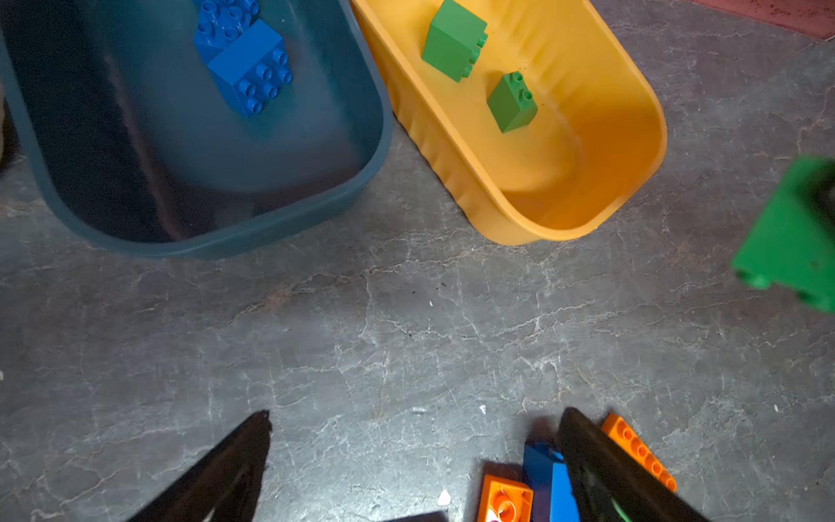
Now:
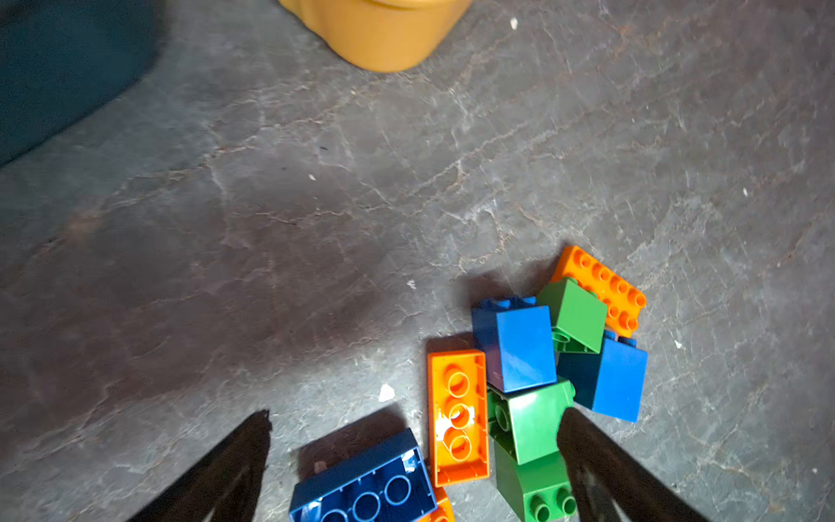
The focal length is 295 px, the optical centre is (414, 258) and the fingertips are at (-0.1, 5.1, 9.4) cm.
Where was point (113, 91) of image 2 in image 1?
[328, 218]
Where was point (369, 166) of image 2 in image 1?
[472, 306]
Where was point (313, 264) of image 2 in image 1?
[415, 370]
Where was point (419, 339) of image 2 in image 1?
[478, 459]
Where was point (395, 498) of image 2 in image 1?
out of view
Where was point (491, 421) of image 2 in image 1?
out of view
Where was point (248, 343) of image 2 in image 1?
[355, 420]
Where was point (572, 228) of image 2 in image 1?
[618, 398]
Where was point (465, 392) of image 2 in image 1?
[510, 520]
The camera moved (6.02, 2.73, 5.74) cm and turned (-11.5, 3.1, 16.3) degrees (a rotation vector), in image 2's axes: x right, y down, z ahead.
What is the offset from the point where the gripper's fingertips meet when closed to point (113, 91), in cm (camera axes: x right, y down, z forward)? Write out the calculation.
In image 1: (328, 218)
Lens distortion: small
Corrected for the turn = (328, 218) rotated by (11.5, -3.1, -16.3) degrees = (290, 185)
Parallax in x = 290 - 113 = 177 px
Pixels from centre = 290 - 414 = -124 px
Depth = (focal length * move right - pixels from centre * move ahead) / parallax = (295 * 6.02 - (-124) * 5.74) / 177 = (1775.9 - (-711.76)) / 177 = 2487.66 / 177 = 14.1 cm
Right of the camera ~ -14.5 cm
Down from the camera ~ -7.5 cm
From the fingertips = (right, down, depth) - fingertips = (-14.5, -7.5, 14.1) - (-0.1, 5.1, 9.4) = (-14.4, -12.6, 4.7) cm
Would the fingertips close on that exact spot? no
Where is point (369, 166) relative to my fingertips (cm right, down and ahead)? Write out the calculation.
In image 1: (472, 306)
Lens distortion: small
Corrected for the turn = (472, 306) rotated by (11.5, -3.1, -16.3) degrees = (458, 231)
Parallax in x = 458 - 369 = 89 px
Pixels from centre = 458 - 414 = 44 px
Depth = (focal length * move right - pixels from centre * move ahead) / parallax = (295 * 6.02 - 44 * 5.74) / 89 = (1775.9 - 252.56) / 89 = 1523.34 / 89 = 17.1 cm
Right of the camera ~ -2.6 cm
Down from the camera ~ -5.0 cm
From the fingertips = (right, down, depth) - fingertips = (-2.6, -5.0, 17.1) - (-0.1, 5.1, 9.4) = (-2.5, -10.1, 7.7) cm
Would the fingertips close on that exact spot? no
